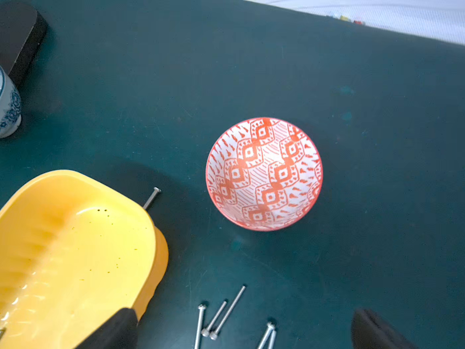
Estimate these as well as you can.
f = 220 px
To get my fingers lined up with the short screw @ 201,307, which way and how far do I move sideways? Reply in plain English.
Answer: It's 4.1 centimetres to the left.
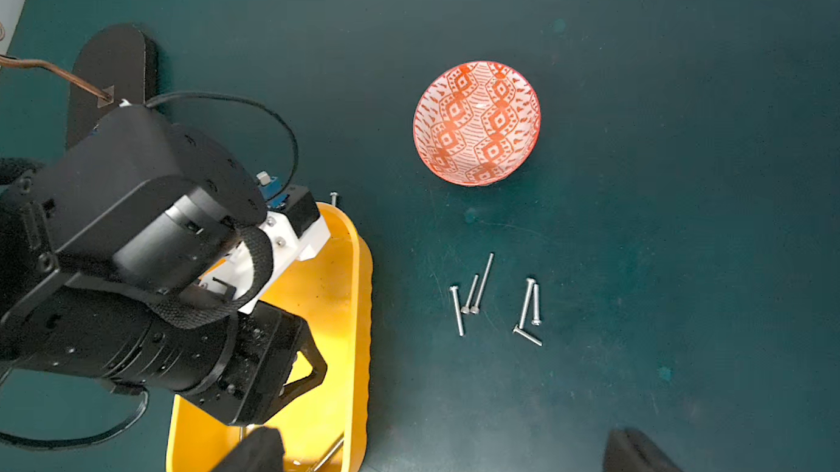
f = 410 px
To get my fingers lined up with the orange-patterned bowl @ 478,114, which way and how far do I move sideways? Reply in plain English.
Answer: It's 4.4 centimetres to the right.
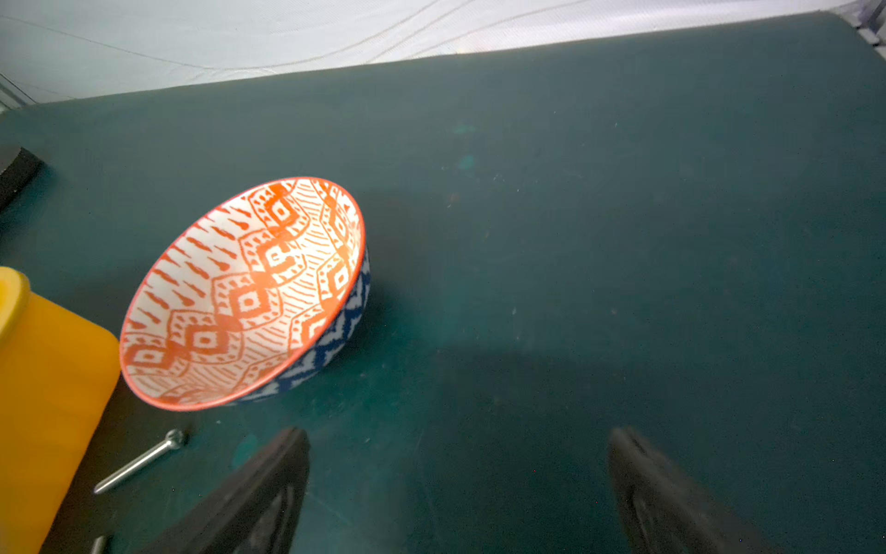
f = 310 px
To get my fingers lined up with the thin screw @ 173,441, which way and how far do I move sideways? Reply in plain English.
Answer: It's 14.6 centimetres to the left.
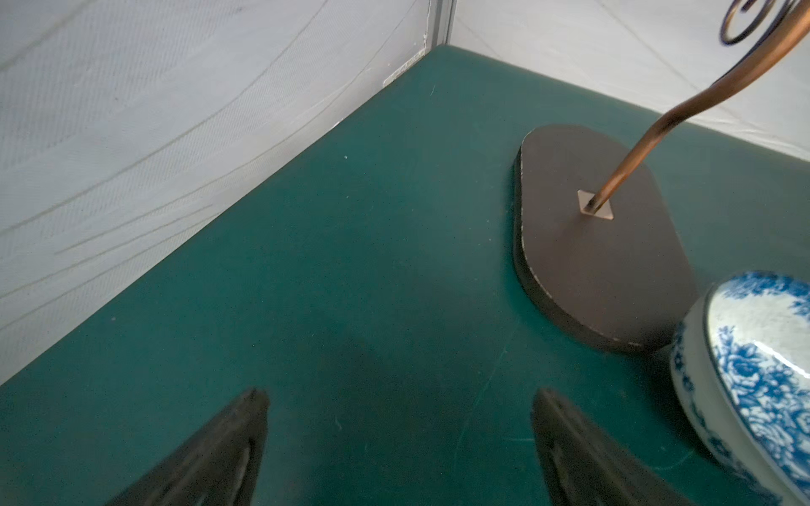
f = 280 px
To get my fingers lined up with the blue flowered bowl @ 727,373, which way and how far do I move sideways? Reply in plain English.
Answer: It's 13.7 centimetres to the right.
